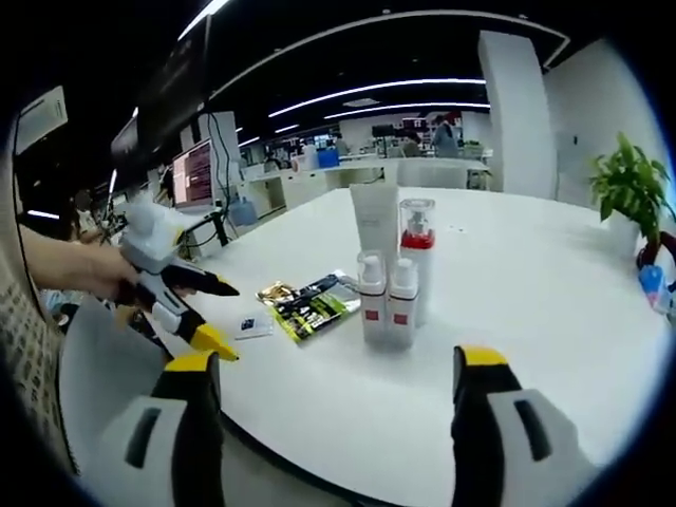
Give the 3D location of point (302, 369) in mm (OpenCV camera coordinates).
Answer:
(-41, 145, 249)

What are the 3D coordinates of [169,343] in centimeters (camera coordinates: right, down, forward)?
(-30.3, 16.6, 29.6)

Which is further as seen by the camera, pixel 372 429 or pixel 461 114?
pixel 461 114

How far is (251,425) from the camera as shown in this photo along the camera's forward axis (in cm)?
17.6

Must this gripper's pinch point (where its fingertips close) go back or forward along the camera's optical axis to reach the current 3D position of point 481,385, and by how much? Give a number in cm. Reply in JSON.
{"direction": "back", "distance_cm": 6.6}

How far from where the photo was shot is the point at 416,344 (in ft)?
0.83

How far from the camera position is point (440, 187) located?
113.2cm

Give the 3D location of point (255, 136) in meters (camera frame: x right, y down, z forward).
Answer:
(-2.073, -3.002, 4.898)

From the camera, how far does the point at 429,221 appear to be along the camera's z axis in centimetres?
23.0

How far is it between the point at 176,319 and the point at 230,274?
0.36 metres

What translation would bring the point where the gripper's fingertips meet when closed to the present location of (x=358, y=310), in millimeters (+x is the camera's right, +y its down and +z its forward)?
(24, 33, 209)

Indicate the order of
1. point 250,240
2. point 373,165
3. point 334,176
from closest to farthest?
point 250,240 < point 373,165 < point 334,176

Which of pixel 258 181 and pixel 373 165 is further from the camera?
pixel 258 181

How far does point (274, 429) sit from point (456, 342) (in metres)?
0.24

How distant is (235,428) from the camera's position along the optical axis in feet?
0.56

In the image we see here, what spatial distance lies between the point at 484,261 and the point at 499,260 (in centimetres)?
3.9

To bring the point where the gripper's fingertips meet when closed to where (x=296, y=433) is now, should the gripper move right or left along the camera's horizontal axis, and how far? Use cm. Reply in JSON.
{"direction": "left", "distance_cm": 5.1}

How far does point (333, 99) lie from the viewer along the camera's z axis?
14.797 feet

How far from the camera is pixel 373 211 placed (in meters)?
0.26

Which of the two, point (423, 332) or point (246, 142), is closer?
point (423, 332)

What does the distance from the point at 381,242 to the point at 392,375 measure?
160mm

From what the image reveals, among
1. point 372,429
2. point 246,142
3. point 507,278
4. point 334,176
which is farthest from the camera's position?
point 246,142

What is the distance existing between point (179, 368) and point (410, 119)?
5.44 meters

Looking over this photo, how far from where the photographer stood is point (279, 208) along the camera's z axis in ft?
13.24

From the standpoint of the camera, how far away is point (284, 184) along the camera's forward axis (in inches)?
123.89

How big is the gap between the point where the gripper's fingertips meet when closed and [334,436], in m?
0.13

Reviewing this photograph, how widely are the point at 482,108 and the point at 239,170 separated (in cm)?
563.9
